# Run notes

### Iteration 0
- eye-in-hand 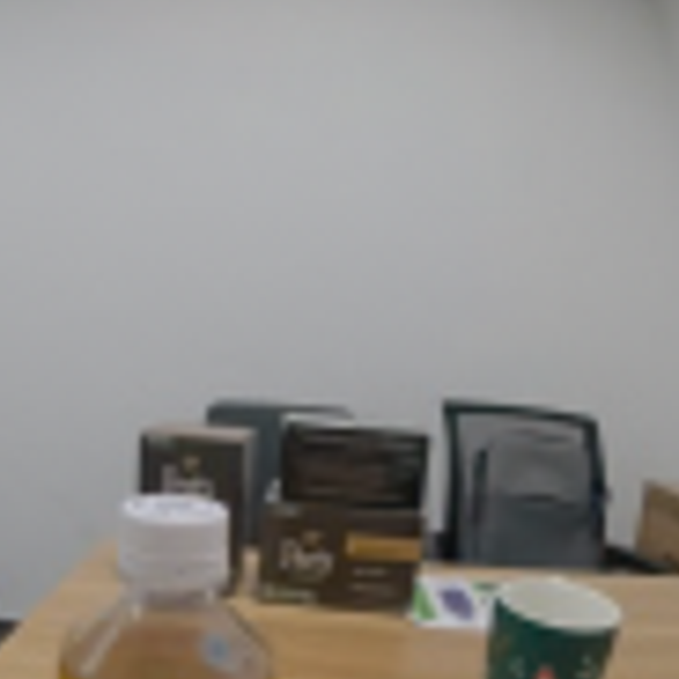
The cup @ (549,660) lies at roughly 33 cm from the camera.
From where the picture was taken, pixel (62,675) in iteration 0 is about 14 cm away.

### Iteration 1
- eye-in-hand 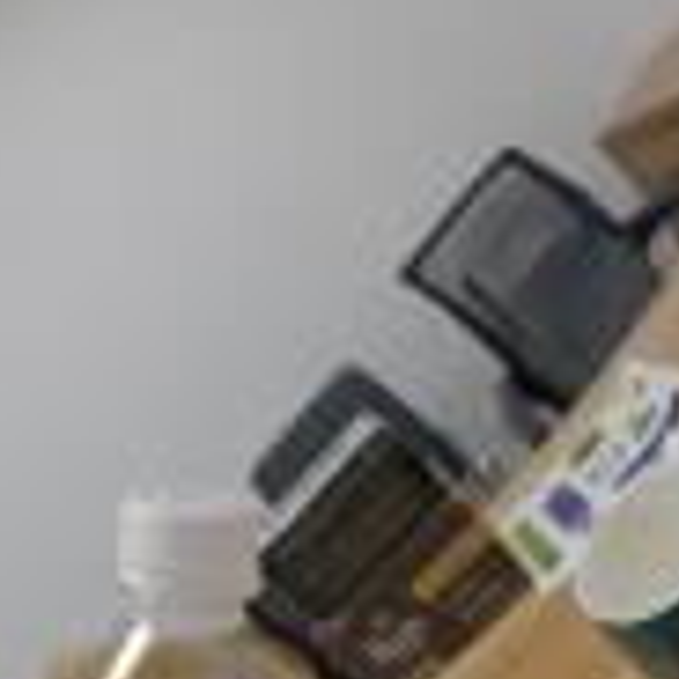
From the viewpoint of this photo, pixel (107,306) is 159 cm away.
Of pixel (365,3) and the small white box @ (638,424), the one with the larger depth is pixel (365,3).

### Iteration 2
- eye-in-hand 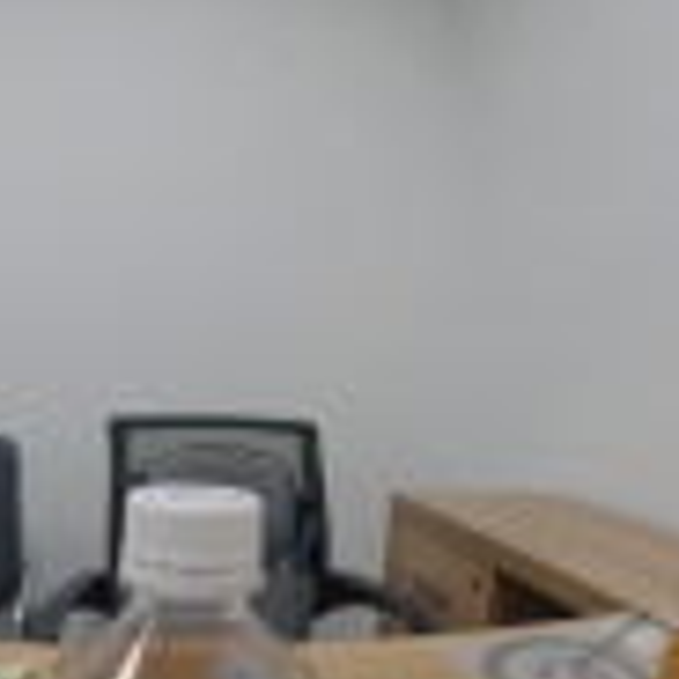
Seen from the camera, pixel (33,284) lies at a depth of 142 cm.
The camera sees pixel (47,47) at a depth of 148 cm.
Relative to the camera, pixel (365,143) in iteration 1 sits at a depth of 166 cm.
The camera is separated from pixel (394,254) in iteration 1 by 167 cm.
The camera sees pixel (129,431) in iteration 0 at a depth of 171 cm.
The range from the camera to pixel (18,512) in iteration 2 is 116 cm.
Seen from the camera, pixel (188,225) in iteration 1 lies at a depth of 162 cm.
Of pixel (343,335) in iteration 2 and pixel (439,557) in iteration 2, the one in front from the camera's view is pixel (439,557) in iteration 2.
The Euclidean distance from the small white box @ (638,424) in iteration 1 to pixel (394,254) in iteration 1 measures 122 cm.
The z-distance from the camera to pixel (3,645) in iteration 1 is 154 cm.
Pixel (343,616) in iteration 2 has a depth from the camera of 164 cm.
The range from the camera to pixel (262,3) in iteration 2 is 172 cm.
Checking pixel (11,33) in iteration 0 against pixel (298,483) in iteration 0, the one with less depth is pixel (298,483) in iteration 0.
